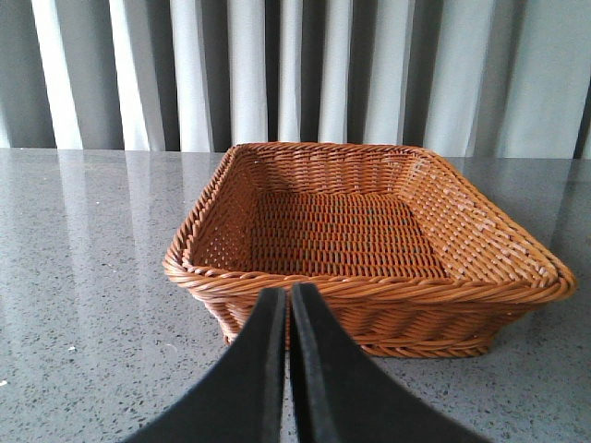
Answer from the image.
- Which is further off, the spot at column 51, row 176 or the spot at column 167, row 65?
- The spot at column 167, row 65 is further.
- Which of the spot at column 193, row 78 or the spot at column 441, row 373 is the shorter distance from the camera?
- The spot at column 441, row 373 is nearer the lens.
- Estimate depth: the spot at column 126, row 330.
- Estimated at 31.4 cm.
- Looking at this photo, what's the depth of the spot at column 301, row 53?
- It's roughly 74.4 cm from the lens.
